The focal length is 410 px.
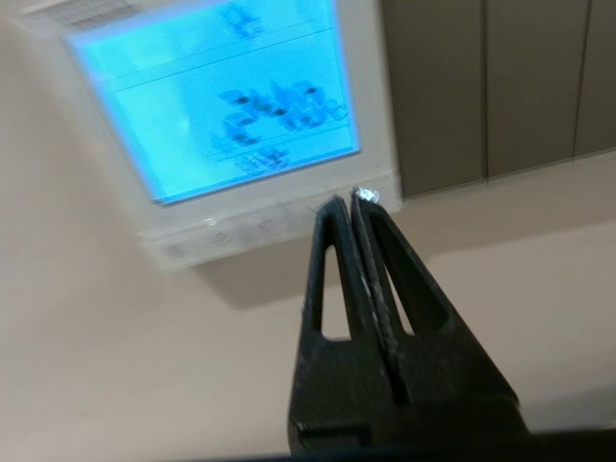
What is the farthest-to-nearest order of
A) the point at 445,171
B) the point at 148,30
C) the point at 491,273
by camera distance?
the point at 491,273, the point at 445,171, the point at 148,30

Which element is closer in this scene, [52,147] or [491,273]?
[52,147]

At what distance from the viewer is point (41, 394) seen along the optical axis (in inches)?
7.91

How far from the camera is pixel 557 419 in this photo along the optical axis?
0.270 metres

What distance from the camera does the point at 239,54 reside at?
0.106 meters

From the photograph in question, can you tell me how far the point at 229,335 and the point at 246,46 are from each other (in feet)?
0.430

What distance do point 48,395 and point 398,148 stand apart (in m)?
0.206

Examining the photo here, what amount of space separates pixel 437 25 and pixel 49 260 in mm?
157

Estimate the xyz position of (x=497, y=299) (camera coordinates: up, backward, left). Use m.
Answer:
(-0.033, -0.201, -0.091)

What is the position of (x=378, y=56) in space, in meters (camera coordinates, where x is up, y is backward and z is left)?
(0.047, -0.111, -0.019)

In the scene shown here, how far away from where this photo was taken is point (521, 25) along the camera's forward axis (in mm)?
114

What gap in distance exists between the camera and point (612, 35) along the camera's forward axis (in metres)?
0.118

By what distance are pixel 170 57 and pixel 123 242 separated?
79 millimetres

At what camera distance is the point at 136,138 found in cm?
11.4

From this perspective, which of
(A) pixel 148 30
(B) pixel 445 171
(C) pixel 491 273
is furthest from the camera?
(C) pixel 491 273

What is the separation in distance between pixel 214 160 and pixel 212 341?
10.3cm

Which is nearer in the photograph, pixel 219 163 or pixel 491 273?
pixel 219 163

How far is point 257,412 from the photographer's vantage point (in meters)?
0.229

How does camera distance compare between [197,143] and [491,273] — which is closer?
[197,143]

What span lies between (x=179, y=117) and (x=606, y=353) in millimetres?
260

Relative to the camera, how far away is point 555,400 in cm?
25.8

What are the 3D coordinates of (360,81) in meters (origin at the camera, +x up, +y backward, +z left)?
(0.041, -0.114, -0.014)

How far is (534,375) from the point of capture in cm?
24.1
